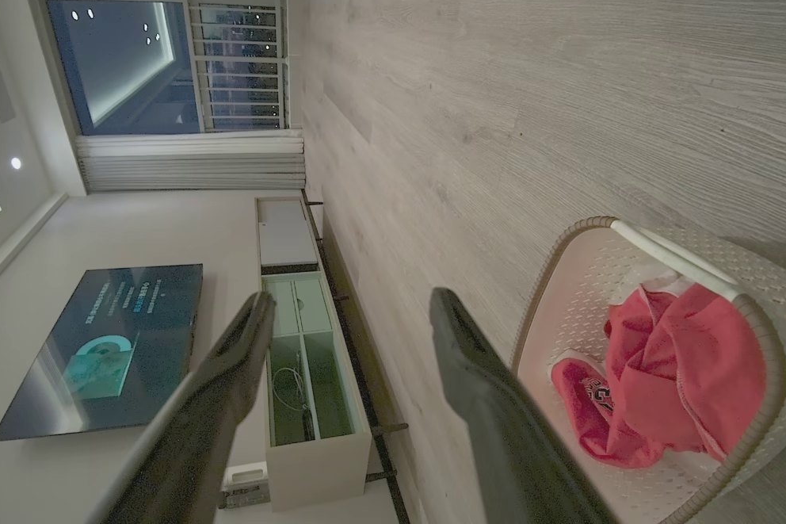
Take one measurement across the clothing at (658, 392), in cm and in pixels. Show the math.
Actual span: about 15.3 cm
Endpoints: (650, 291), (664, 449)
Span in pixels = sqrt((664 - 650)^2 + (449 - 291)^2) = 159 px
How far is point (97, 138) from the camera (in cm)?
387.0
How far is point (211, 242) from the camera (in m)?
3.146
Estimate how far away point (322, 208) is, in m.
3.148
